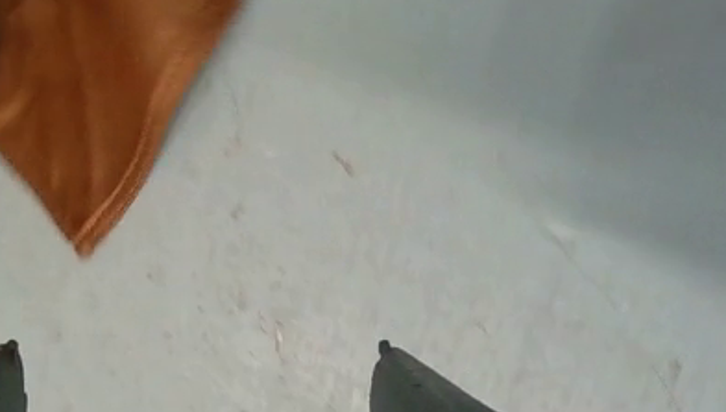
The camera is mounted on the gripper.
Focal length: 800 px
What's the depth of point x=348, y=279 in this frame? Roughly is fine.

Approx. 22 cm.

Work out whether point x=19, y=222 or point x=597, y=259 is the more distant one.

Point x=19, y=222.

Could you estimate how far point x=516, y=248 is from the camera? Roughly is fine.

Approx. 19 cm.

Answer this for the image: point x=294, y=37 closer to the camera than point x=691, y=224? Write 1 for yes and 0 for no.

0

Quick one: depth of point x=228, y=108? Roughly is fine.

Approx. 23 cm.

